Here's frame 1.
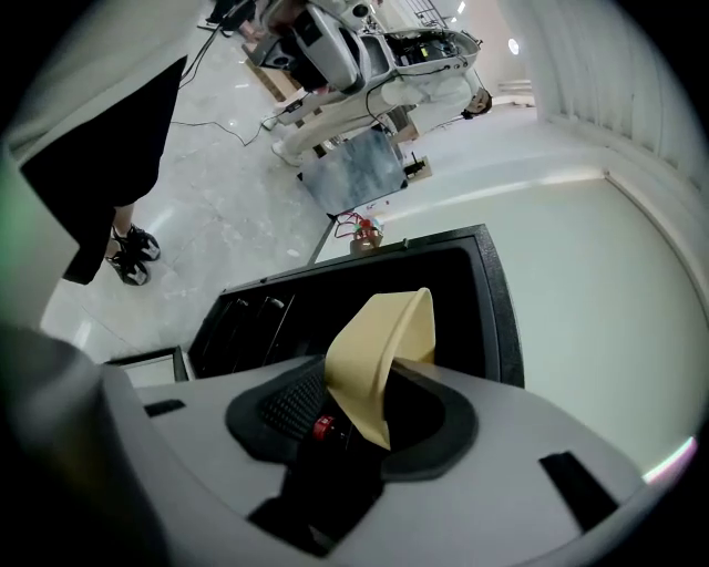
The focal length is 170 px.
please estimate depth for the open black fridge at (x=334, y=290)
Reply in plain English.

The open black fridge at (x=334, y=290) is at a depth of 0.330 meters.

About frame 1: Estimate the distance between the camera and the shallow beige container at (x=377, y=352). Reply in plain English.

The shallow beige container at (x=377, y=352) is at a depth of 0.099 meters.

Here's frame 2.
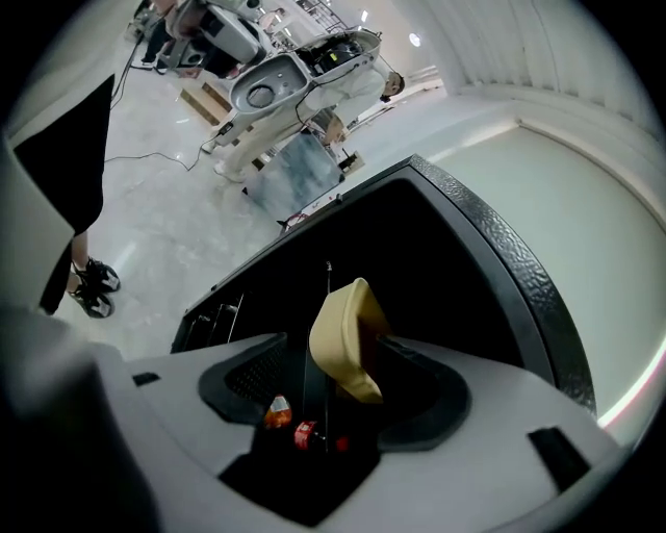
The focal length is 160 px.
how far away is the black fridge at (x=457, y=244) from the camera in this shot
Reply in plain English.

The camera is separated from the black fridge at (x=457, y=244) by 0.082 meters.

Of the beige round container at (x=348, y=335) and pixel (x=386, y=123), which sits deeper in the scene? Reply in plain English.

Comparing pixel (x=386, y=123) and the beige round container at (x=348, y=335), the more distant object is pixel (x=386, y=123).

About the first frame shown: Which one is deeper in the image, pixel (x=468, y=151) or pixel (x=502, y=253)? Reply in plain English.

Of pixel (x=502, y=253) and pixel (x=468, y=151), the more distant from the viewpoint is pixel (x=468, y=151).

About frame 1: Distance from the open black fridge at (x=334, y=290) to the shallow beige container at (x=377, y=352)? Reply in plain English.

The actual distance between the shallow beige container at (x=377, y=352) and the open black fridge at (x=334, y=290) is close to 0.238 meters.

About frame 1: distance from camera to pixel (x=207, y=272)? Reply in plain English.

The distance between the camera and pixel (x=207, y=272) comes out to 0.711 meters.

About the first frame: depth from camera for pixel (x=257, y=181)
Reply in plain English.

Pixel (x=257, y=181) lies at roughly 0.980 meters from the camera.

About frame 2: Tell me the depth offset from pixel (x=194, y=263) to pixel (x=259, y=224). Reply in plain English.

Depth-wise, pixel (x=259, y=224) exceeds pixel (x=194, y=263) by 0.571 meters.

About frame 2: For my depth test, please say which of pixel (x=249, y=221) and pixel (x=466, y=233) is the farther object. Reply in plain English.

Between pixel (x=249, y=221) and pixel (x=466, y=233), the greater distance from the camera belongs to pixel (x=249, y=221).

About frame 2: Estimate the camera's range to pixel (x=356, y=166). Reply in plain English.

The picture puts pixel (x=356, y=166) at a depth of 1.255 meters.

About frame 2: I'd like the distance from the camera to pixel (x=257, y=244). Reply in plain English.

From the lens, pixel (x=257, y=244) is about 1.234 meters away.

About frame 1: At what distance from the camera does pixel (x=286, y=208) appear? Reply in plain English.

Pixel (x=286, y=208) sits 1.184 meters from the camera.

